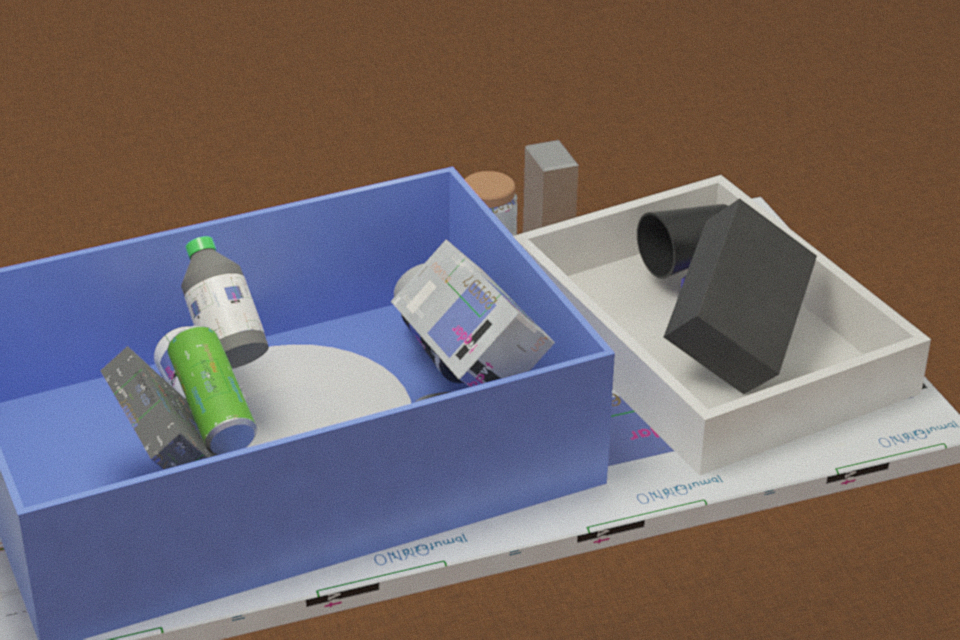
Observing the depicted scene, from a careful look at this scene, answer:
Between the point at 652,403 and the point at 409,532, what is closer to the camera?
the point at 409,532

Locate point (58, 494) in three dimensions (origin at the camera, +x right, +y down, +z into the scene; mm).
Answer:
(-438, 181, 1940)

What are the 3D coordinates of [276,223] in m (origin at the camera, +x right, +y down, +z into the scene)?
(-0.228, -0.108, 2.094)

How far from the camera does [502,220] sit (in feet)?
7.288

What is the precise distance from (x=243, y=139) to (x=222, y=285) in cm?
254.0

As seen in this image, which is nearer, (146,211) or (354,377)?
(354,377)

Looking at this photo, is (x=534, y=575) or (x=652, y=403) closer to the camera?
(x=652, y=403)

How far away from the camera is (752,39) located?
4.888 meters

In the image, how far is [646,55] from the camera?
15.776 feet

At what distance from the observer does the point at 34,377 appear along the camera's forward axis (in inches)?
81.40

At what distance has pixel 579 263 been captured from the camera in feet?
7.481

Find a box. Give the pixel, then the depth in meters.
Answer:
[470, 319], 1.885 meters

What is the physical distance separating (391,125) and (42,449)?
258.2 cm

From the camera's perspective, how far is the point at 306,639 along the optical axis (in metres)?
3.082

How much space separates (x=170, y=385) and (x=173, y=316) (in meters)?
0.184

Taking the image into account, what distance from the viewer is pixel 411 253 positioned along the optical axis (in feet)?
7.212

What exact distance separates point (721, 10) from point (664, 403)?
319.4cm

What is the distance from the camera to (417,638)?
3086mm
